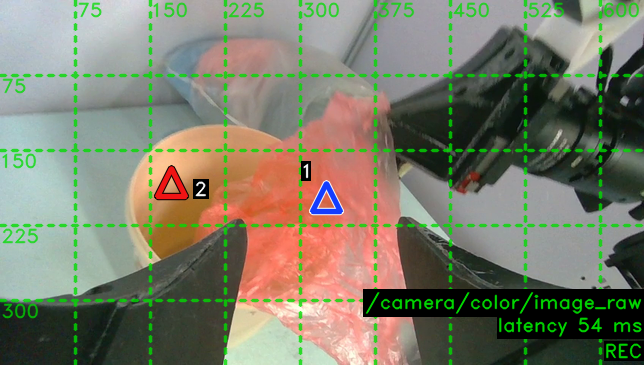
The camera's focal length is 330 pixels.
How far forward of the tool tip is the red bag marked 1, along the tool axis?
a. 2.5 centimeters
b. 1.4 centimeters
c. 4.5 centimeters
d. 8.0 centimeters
d
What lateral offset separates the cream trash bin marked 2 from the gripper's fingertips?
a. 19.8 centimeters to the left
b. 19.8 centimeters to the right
a
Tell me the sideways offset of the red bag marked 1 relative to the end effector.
0.5 centimeters to the right.
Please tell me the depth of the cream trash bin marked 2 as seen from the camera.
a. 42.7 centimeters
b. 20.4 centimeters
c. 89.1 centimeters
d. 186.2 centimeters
a
